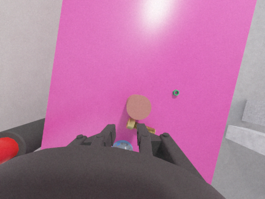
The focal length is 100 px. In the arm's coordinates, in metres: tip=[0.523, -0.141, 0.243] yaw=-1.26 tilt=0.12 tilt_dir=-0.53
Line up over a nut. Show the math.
Nut: pixel (177, 92)
Spot straight below the gripper: (125, 106)
Offset right in the image: about 0.154 m
Offset up in the image: about 0.035 m
Image right, in the arm's axes = (cos(yaw), sin(yaw)) = (cos(-1.26), sin(-1.26)) = (0.306, -0.952)
Image up, in the arm's axes = (-sin(yaw), cos(yaw)) = (0.952, 0.306)
Move = offset right * image right + offset up * image up = 0.154 * (0.306, -0.952) + 0.035 * (0.952, 0.306) = (0.080, -0.136) m
Goal = tip + move = (0.523, -0.141) + (0.080, -0.136) = (0.603, -0.277) m
Length of the move = sqrt(0.080^2 + (-0.136)^2) = 0.158 m
Already lined up (within 0.02 m)? 0.158 >= 0.02, so no
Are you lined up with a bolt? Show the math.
Bolt: pixel (134, 125)
Spot straight below the gripper: (125, 106)
Offset right in the image: about 0.020 m
Offset up in the image: about -0.048 m
Image right, in the arm's axes = (cos(yaw), sin(yaw)) = (cos(-1.26), sin(-1.26)) = (0.306, -0.952)
Image up, in the arm's axes = (-sin(yaw), cos(yaw)) = (0.952, 0.306)
Move = offset right * image right + offset up * image up = 0.020 * (0.306, -0.952) + (-0.048) * (0.952, 0.306) = (-0.040, -0.034) m
Goal = tip + move = (0.523, -0.141) + (-0.040, -0.034) = (0.483, -0.175) m
Length of the move = sqrt((-0.040)^2 + (-0.034)^2) = 0.052 m
Lined up (within 0.02 m)? 0.052 >= 0.02, so no
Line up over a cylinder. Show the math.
Cylinder: pixel (138, 107)
Spot straight below the gripper: (125, 106)
Offset right in the image: about 0.026 m
Offset up in the image: about 0.009 m
Image right, in the arm's axes = (cos(yaw), sin(yaw)) = (cos(-1.26), sin(-1.26)) = (0.306, -0.952)
Image up, in the arm's axes = (-sin(yaw), cos(yaw)) = (0.952, 0.306)
Move = offset right * image right + offset up * image up = 0.026 * (0.306, -0.952) + 0.009 * (0.952, 0.306) = (0.017, -0.022) m
Goal = tip + move = (0.523, -0.141) + (0.017, -0.022) = (0.540, -0.163) m
Length of the move = sqrt(0.017^2 + (-0.022)^2) = 0.028 m
Already lined up (within 0.02 m)? 0.028 >= 0.02, so no
